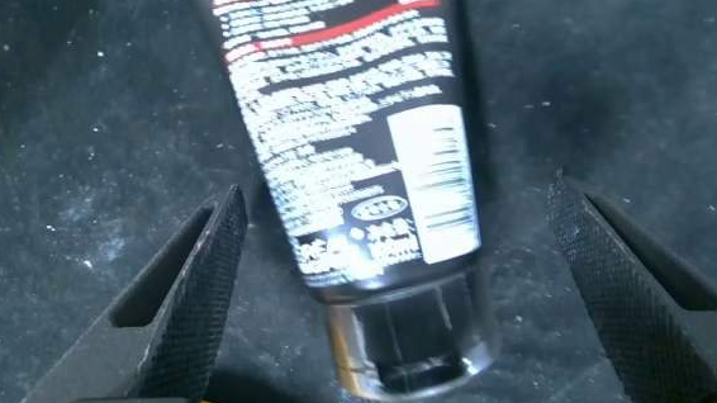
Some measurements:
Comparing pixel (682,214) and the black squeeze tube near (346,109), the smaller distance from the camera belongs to the black squeeze tube near (346,109).
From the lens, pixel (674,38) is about 5 inches away.
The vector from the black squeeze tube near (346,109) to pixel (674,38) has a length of 4 inches.
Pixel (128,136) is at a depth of 5 inches.
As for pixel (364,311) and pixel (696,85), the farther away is pixel (696,85).
